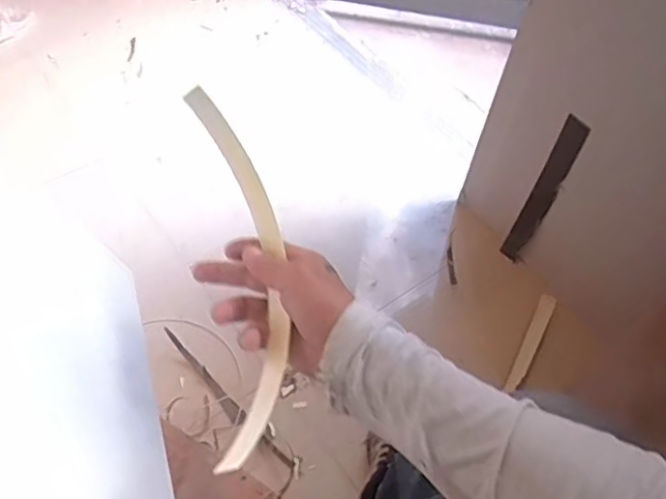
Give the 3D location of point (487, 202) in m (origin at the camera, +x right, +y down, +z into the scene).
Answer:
(0.290, -0.088, 1.198)

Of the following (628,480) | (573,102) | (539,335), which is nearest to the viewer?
(628,480)

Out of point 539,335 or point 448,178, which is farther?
point 448,178

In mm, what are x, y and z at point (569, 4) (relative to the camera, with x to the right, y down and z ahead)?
(329, -341, 888)

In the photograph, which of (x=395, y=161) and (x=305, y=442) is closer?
(x=305, y=442)

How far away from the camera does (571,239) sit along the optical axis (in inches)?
41.27

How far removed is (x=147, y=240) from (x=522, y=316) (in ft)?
2.266

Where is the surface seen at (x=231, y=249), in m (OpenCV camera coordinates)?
(-0.079, 0.000, 0.502)

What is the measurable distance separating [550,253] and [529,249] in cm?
4.3

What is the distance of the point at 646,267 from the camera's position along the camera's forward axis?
0.936 meters

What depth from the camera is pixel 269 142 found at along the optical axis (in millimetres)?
1397

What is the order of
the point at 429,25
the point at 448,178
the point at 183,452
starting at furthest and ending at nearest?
the point at 429,25, the point at 448,178, the point at 183,452

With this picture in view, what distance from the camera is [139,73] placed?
1.452m

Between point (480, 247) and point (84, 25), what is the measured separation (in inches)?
42.63

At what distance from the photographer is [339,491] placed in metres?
0.926

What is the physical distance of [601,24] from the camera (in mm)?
845

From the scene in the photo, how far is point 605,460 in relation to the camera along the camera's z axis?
381 mm

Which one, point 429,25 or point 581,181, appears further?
point 429,25

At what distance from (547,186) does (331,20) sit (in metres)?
0.834

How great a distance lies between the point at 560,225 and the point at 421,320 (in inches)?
11.69

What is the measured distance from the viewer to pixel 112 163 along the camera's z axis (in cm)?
127.8

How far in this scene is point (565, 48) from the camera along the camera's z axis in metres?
0.925

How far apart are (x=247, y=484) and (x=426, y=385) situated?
0.452 metres
